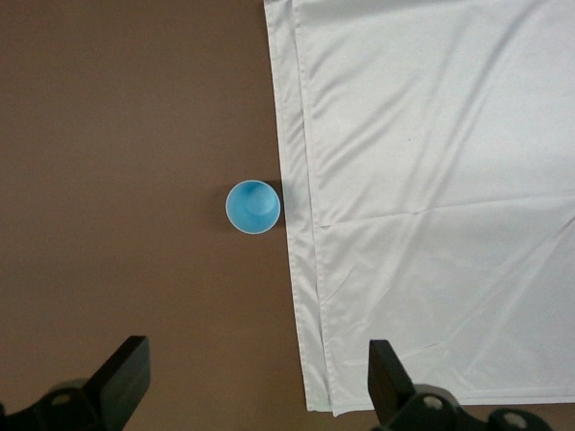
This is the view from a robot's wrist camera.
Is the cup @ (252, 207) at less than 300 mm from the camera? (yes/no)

no

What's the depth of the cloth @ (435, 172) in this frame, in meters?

The cloth @ (435, 172) sits about 0.586 m away.

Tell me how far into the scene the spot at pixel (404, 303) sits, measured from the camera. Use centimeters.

62.4 cm from the camera.

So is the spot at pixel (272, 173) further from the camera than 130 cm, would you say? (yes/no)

no

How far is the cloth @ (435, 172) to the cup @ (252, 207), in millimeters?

It comes to 293 mm.

